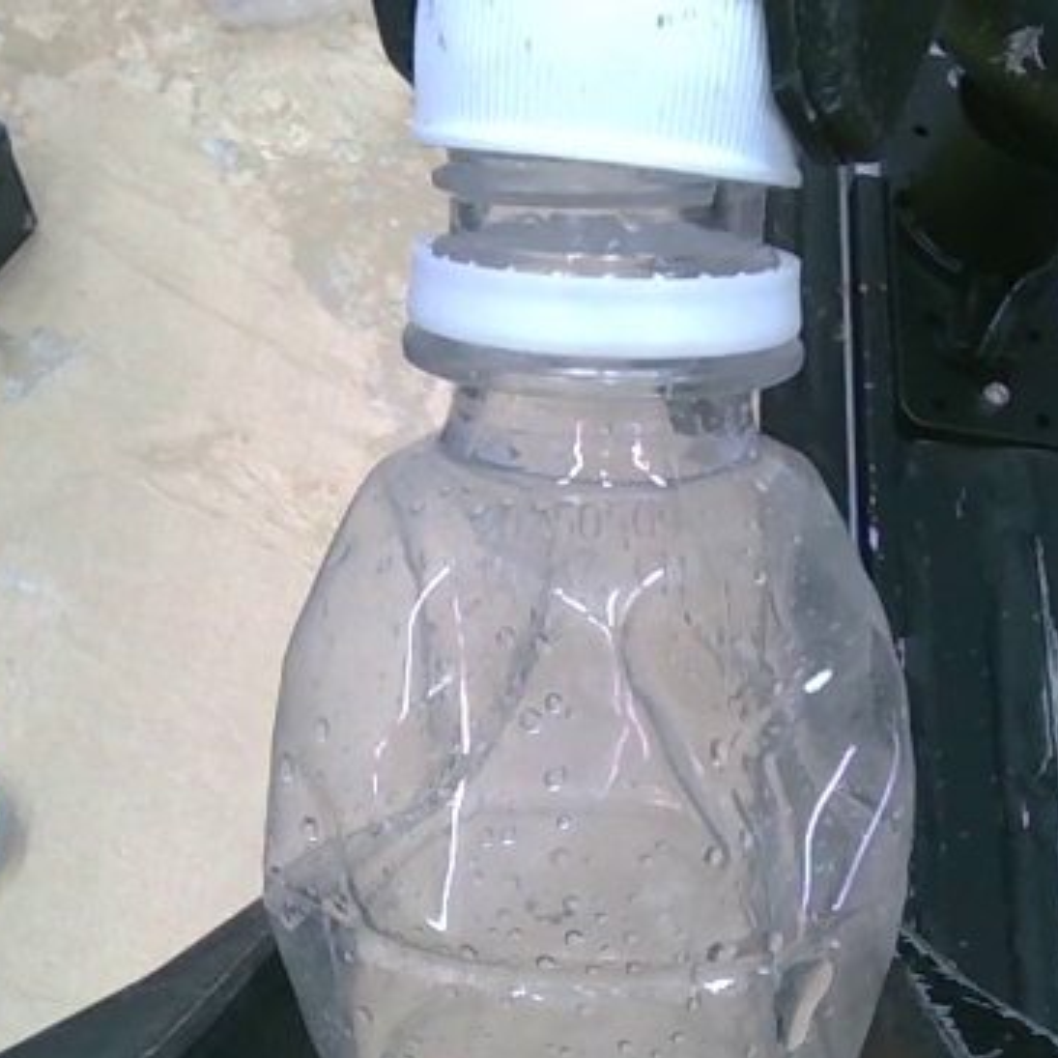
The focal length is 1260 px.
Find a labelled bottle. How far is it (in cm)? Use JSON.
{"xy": [592, 810], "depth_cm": 9.4}
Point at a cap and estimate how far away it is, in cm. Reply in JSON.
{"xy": [566, 79], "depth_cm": 8.1}
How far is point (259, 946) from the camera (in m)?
0.117
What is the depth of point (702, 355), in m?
0.090
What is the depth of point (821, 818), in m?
0.100
